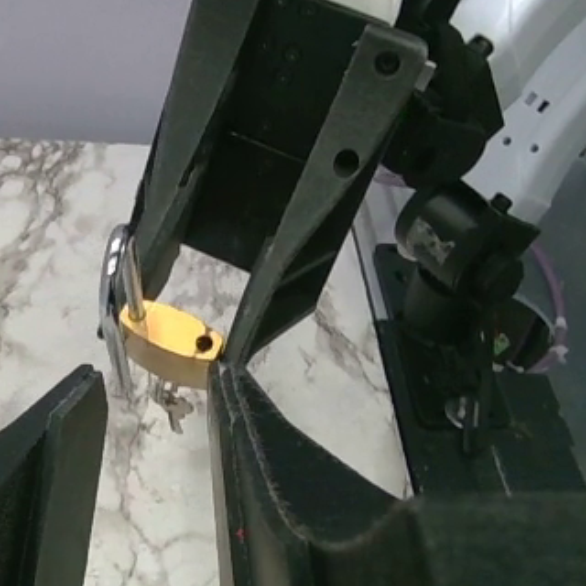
From the tips of the fingers, how far is it to the padlock near (160, 336)? No need to be exact. Don't use digits. five centimetres
